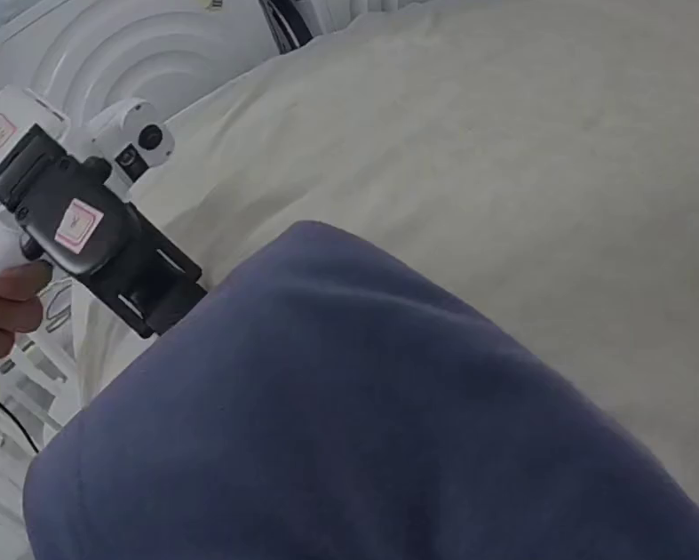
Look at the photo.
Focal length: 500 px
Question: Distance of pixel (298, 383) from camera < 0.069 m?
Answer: No

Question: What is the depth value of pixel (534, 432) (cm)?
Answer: That's 12.0 cm.

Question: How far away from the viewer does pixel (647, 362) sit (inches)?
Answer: That's 6.0 in.

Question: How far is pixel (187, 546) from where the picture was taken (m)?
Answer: 0.122 m from the camera.

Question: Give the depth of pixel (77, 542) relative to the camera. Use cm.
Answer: Somewhere near 12.9 cm.

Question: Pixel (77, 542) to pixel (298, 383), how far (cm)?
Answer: My estimate is 8.7 cm.

